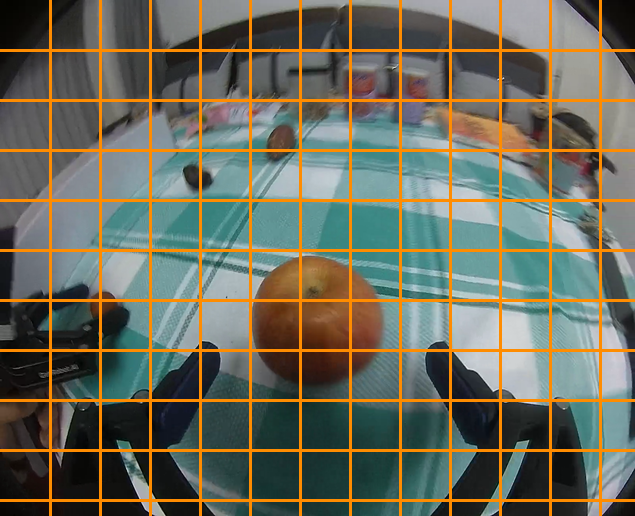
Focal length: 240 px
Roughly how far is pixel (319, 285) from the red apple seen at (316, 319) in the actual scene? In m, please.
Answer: 0.017 m
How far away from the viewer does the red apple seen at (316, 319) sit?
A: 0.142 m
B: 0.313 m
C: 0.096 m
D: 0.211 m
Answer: C
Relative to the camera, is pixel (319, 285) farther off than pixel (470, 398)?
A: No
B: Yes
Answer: B
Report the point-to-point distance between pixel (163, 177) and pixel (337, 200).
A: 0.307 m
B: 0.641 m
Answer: A
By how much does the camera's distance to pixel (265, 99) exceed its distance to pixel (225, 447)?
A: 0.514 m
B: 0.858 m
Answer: B
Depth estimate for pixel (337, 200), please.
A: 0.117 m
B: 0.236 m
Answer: B
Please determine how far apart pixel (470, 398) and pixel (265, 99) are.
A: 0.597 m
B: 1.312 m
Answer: B
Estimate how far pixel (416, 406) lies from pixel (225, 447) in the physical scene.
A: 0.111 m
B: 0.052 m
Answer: A
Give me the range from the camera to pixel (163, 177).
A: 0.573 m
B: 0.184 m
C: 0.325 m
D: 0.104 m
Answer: C
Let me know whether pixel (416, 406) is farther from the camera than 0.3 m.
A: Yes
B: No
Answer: B
